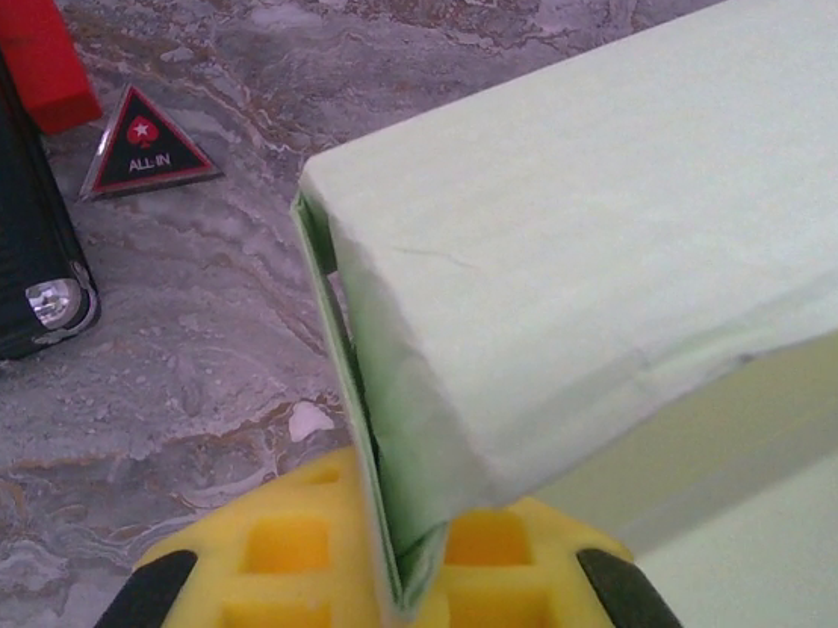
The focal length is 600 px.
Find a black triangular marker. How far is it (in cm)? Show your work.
Pixel: (144, 155)
Edges: (107, 196), (178, 125)
Apparent size = √((178 - 107)² + (196 - 125)²) = 100 px
Physical size ≈ 5.0 cm
Distance from the camera = focal length × physical size / apparent size = 600 × 5.0 / 100 = 30.0 cm
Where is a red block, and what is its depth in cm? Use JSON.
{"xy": [29, 29], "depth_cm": 27.5}
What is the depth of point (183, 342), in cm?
29.0
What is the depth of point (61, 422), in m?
0.27
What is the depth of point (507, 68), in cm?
35.1
